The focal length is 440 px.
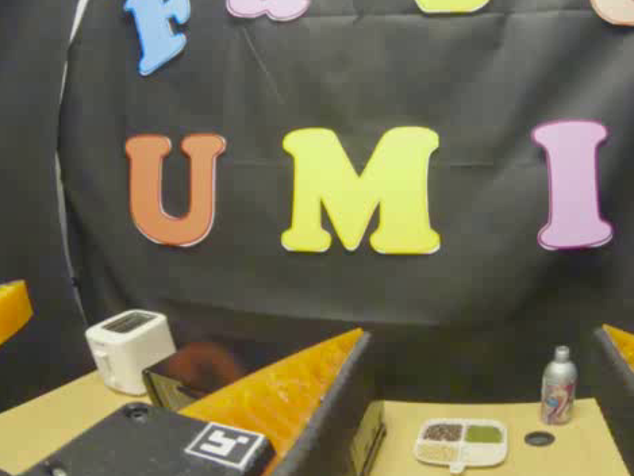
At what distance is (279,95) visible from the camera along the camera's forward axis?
952mm

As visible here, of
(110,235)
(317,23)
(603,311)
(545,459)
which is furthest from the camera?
(110,235)

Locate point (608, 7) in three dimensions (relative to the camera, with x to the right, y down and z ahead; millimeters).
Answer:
(630, -597, 685)

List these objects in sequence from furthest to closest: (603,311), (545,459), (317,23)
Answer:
(317,23), (603,311), (545,459)

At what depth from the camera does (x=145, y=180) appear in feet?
3.357

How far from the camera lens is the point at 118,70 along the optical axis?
0.970 m

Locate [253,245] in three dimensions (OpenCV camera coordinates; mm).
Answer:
(-146, 22, 983)

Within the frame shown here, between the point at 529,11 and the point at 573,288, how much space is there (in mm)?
725

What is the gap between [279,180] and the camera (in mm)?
971

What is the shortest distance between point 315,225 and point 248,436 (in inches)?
34.99

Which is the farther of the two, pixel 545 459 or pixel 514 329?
pixel 514 329

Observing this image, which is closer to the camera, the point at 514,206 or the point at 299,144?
the point at 514,206

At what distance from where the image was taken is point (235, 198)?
3.176ft

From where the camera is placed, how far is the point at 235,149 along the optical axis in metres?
0.953

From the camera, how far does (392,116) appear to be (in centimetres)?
90.3

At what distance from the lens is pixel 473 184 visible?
85.3cm

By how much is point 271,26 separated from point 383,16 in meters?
0.273

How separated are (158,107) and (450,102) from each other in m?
0.693

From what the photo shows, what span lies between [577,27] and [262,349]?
101.0 cm

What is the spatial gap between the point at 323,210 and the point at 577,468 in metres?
0.770

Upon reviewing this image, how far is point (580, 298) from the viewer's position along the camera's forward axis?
0.793m

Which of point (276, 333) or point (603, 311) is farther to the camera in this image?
point (276, 333)

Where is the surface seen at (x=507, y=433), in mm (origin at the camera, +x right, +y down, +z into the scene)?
(297, 415, 657)
